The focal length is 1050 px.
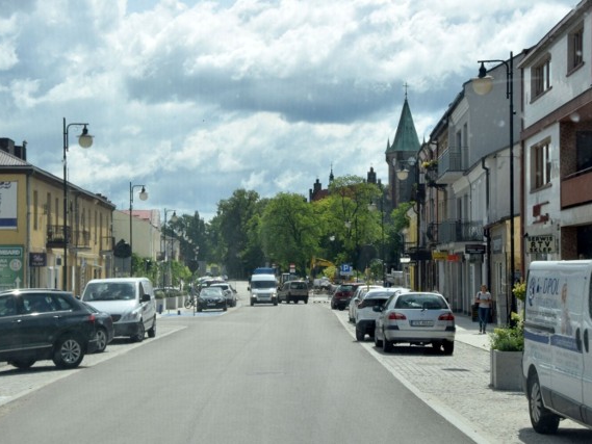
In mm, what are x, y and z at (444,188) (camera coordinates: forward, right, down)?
(59794, 8494, -1901)

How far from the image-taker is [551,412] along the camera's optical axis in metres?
11.3

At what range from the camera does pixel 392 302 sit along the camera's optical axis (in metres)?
25.9

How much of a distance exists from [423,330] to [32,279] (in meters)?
30.5

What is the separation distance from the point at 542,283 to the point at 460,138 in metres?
43.2

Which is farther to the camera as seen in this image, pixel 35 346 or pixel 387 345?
pixel 387 345

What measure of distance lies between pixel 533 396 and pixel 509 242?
1138 inches

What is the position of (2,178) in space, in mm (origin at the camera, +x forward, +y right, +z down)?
(50916, -14272, -2126)

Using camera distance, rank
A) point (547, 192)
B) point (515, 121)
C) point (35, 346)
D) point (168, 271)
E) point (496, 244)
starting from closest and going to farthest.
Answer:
1. point (35, 346)
2. point (547, 192)
3. point (496, 244)
4. point (515, 121)
5. point (168, 271)

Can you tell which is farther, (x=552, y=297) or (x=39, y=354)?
(x=39, y=354)

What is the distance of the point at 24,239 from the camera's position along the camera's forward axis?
167ft

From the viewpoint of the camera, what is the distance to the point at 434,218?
65.7 metres

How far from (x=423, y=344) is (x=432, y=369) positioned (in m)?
6.76

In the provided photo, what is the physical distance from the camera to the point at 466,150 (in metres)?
51.5

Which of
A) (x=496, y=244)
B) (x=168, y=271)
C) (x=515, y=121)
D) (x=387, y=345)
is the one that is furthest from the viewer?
(x=168, y=271)

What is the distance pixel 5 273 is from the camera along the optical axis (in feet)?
162

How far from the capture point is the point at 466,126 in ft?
171

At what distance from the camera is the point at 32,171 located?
2008 inches

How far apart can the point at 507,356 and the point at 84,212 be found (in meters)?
52.9

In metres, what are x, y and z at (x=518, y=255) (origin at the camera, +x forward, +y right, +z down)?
(39.23, 8.34, 1.25)

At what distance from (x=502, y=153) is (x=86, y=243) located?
3052 cm

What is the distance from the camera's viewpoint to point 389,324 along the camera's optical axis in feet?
83.0

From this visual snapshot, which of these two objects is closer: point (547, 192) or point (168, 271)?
point (547, 192)
